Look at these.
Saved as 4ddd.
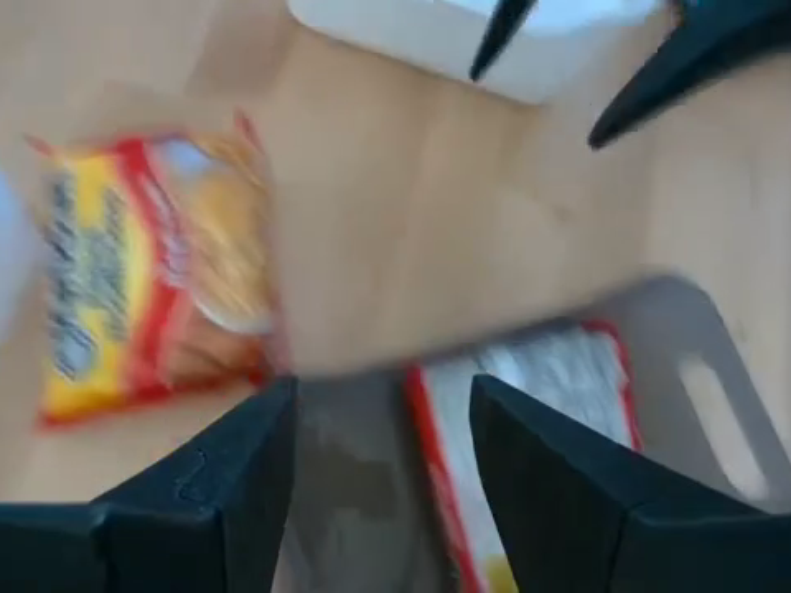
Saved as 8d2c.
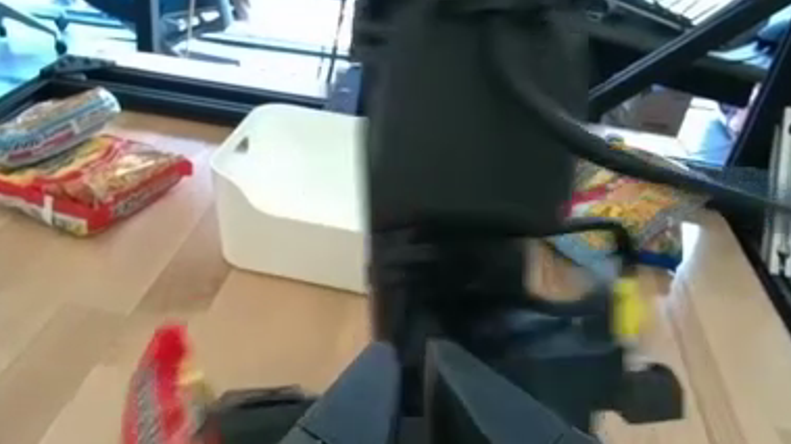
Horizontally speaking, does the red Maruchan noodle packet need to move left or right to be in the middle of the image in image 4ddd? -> Right
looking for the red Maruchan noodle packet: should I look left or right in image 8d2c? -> Left
